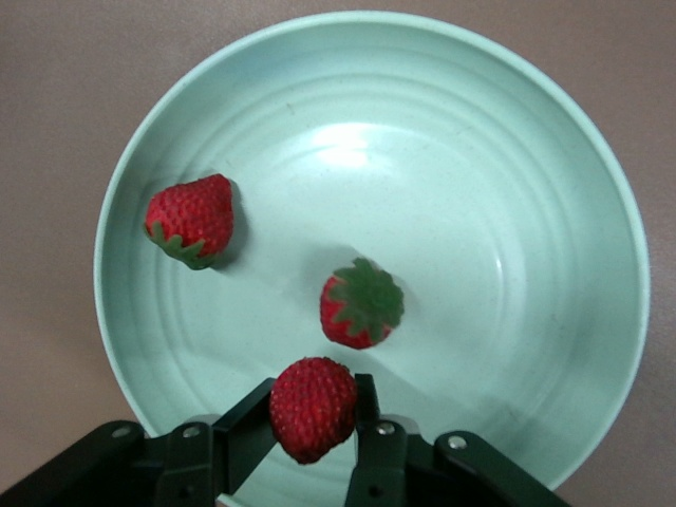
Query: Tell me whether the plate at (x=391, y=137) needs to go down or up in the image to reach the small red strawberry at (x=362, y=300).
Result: down
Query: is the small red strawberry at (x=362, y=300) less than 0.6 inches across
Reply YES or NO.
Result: NO
